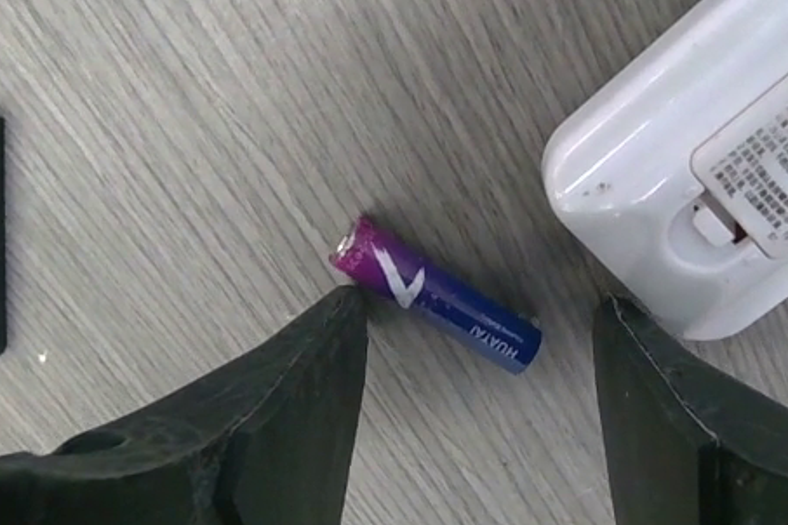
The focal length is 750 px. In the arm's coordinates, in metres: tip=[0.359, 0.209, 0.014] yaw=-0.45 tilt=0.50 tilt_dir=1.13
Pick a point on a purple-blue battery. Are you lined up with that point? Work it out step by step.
Purple-blue battery: at (373, 254)
Where the gripper would land: (477, 303)
Offset right in the picture ≈ -0.019 m
Offset up in the picture ≈ 0.013 m
Picture right, in the arm's axes = (cos(yaw), sin(yaw)) = (cos(-0.45), sin(-0.45)) = (0.900, -0.435)
Picture up, in the arm's axes = (-sin(yaw), cos(yaw)) = (0.435, 0.900)
Move = offset right · picture right + offset up · picture up = -0.019 · (0.900, -0.435) + 0.013 · (0.435, 0.900) = (-0.011, 0.020) m
Goal = tip + move = (0.359, 0.209) + (-0.011, 0.020) = (0.348, 0.229) m
Length of the move = √((-0.011)² + 0.020²) = 0.023 m
Lined up (within 0.02 m)? 0.023 ≥ 0.02, so no
